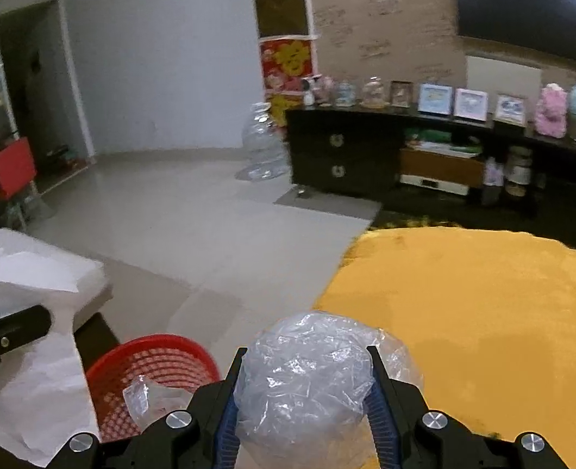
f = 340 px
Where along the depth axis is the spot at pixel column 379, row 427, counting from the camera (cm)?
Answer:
7.9 cm.
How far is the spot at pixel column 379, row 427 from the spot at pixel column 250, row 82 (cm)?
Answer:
215.6 cm.
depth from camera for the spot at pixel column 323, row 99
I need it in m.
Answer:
1.445 m.
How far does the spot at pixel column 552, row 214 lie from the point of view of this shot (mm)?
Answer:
964 mm.
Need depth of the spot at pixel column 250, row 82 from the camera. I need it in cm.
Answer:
196.4 cm.
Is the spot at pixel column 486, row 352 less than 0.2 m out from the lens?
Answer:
No.
